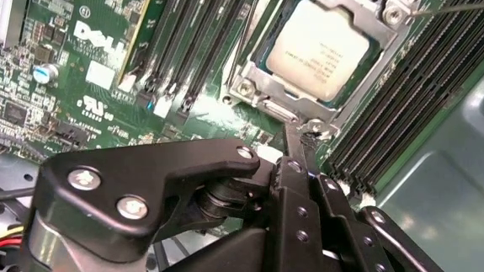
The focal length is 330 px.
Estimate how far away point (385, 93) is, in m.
0.188
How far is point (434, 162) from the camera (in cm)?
19.6
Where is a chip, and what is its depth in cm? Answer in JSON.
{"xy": [318, 50], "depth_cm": 16.9}
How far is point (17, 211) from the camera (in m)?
0.199
